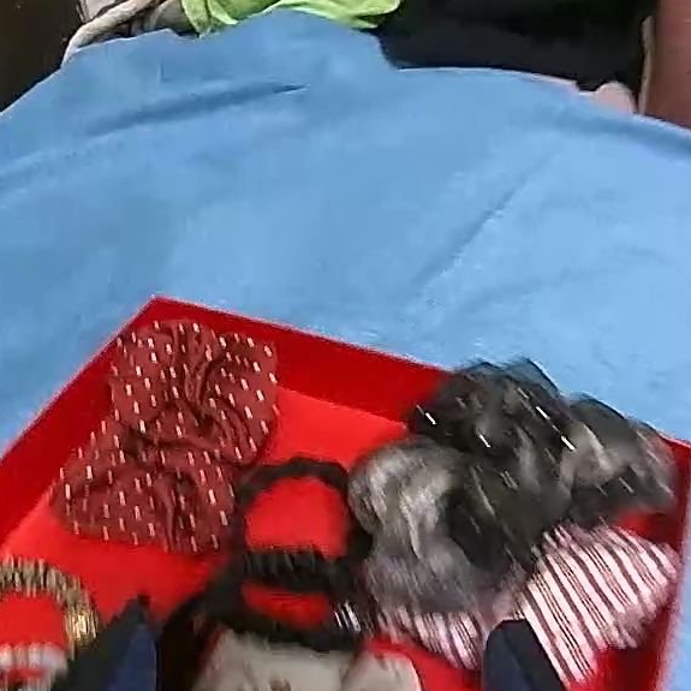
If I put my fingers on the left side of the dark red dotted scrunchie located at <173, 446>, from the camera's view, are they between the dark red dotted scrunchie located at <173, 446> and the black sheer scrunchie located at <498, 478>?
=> no
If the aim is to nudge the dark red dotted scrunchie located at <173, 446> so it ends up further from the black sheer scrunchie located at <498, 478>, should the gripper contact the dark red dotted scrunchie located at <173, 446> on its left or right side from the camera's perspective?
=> right
